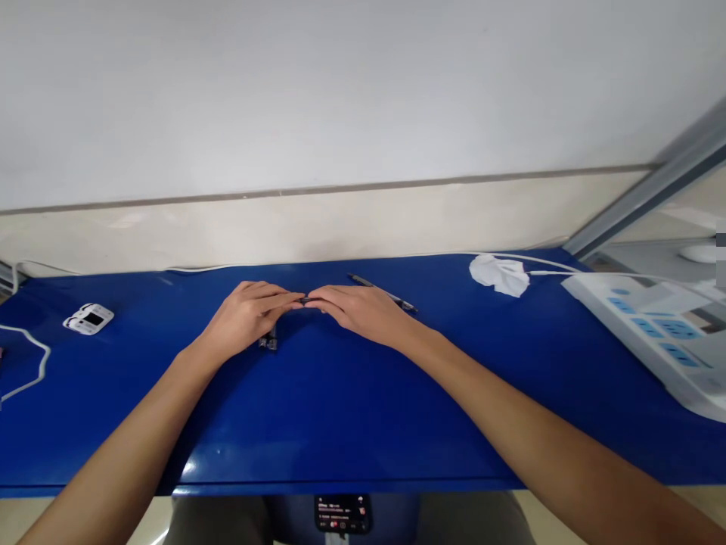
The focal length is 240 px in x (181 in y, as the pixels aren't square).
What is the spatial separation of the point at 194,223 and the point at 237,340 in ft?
0.869

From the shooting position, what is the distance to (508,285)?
0.475 metres

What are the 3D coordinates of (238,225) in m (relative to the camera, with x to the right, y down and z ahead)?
(-0.209, -0.107, 0.372)

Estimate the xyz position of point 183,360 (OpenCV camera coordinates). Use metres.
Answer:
(-0.209, 0.139, 0.246)

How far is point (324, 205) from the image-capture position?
378 mm

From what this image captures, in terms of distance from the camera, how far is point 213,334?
26.4 centimetres

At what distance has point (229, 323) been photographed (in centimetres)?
26.5

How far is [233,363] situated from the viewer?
0.968ft

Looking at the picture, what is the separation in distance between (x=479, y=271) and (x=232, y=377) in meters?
0.456

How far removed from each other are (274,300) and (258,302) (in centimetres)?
2.7

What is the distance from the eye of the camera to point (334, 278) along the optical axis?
550 millimetres

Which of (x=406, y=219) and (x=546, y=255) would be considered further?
(x=546, y=255)

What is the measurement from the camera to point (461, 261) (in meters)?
0.538

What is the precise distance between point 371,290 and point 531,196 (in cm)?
34.2

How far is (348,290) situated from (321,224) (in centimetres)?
16.9

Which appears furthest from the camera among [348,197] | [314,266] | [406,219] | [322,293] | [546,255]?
[546,255]

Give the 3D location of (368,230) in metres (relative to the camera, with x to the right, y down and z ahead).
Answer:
(0.008, -0.097, 0.443)

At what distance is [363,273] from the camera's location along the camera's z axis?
0.545 metres

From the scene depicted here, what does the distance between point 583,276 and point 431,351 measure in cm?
33.9

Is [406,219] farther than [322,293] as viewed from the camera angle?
Yes

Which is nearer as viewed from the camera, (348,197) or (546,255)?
(348,197)

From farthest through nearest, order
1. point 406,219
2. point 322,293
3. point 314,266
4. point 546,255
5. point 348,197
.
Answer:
point 546,255
point 314,266
point 406,219
point 348,197
point 322,293

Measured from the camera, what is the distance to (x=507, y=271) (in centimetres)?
44.8
